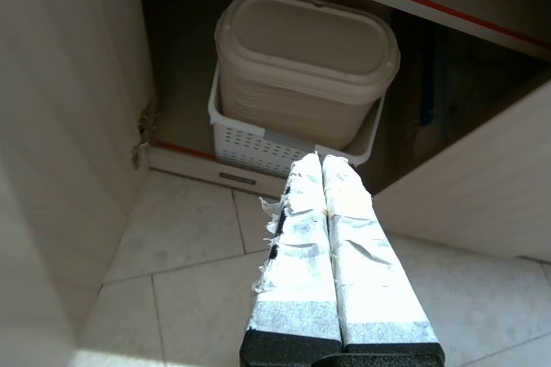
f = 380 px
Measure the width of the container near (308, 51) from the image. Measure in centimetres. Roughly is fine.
Approximately 22cm.
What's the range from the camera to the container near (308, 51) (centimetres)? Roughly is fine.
Approximately 46cm.
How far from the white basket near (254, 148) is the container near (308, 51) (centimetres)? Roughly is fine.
Approximately 21cm.
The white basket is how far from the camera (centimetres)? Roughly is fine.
Approximately 63cm.
